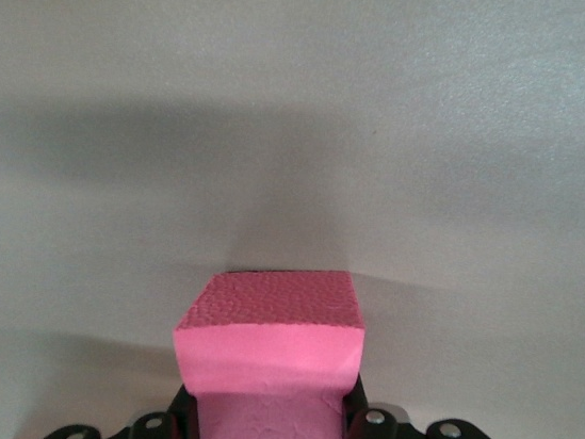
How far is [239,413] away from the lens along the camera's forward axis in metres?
0.130

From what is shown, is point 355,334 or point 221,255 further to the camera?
point 221,255

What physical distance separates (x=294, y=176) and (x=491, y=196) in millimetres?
79

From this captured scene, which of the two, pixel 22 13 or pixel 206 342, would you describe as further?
pixel 22 13

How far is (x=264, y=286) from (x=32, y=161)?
118 millimetres

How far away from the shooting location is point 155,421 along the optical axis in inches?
4.46

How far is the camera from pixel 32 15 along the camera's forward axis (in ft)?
0.549

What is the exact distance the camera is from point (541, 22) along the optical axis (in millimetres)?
144

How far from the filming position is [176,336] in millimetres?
125

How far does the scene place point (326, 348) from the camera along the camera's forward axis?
0.125 metres

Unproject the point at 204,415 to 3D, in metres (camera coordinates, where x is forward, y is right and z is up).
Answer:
(0.129, -0.028, -0.062)

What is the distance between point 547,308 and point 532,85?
91 mm

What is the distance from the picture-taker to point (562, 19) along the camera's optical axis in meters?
0.143

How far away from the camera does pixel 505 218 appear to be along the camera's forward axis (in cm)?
16.3

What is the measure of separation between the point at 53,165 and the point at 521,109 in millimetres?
193

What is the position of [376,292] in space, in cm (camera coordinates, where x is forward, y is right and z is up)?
(17.8, 3.7, -3.2)

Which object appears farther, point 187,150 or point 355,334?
point 187,150
